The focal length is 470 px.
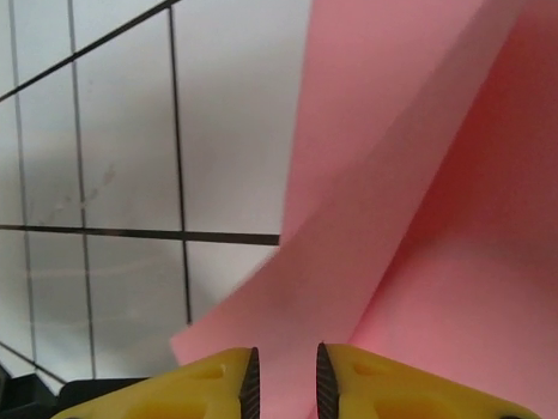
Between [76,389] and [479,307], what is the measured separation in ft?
0.392

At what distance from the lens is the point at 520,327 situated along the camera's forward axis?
0.363ft

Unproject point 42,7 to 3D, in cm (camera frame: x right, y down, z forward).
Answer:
(-15.1, -12.9, 29.5)

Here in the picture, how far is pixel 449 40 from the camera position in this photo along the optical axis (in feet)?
0.383

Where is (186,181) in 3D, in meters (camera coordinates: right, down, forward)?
(-0.039, -0.012, 0.199)

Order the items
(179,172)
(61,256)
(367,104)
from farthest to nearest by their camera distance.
(61,256)
(179,172)
(367,104)

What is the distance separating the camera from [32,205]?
32.8 cm

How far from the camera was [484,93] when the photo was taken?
11.2 centimetres

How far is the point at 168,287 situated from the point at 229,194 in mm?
62

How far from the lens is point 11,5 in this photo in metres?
0.335

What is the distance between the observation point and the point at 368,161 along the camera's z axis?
132 mm

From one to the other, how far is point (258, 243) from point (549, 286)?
94 millimetres

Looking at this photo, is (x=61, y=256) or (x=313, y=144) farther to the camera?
(x=61, y=256)

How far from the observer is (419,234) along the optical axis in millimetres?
127

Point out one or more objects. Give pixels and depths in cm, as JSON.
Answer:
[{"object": "sheet", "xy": [459, 250], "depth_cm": 11.9}]

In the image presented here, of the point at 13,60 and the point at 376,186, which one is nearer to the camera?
the point at 376,186

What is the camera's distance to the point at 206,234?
192 millimetres

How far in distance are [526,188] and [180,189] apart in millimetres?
138
